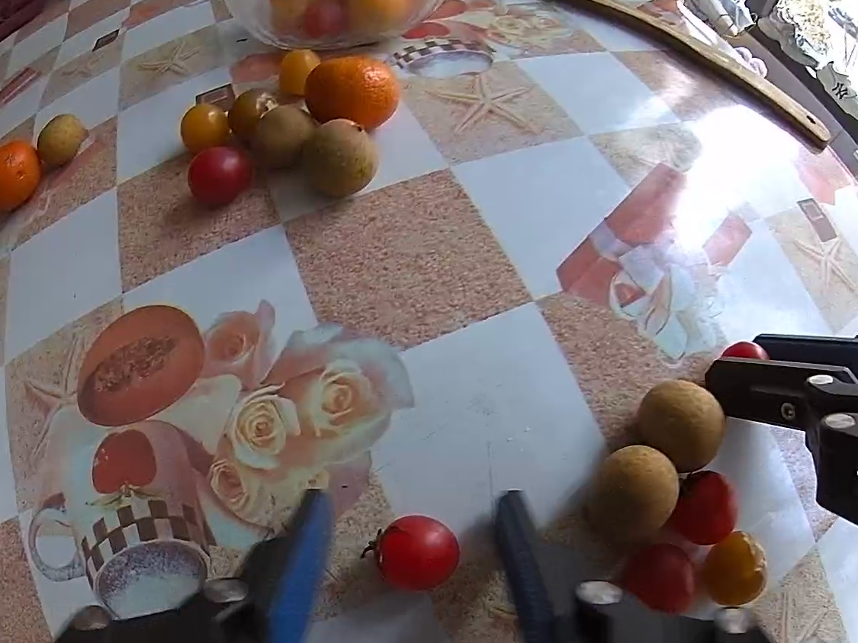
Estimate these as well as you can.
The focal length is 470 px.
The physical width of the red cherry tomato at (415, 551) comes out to 2.0 centimetres.
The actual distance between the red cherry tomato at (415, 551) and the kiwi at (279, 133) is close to 14.3 centimetres.
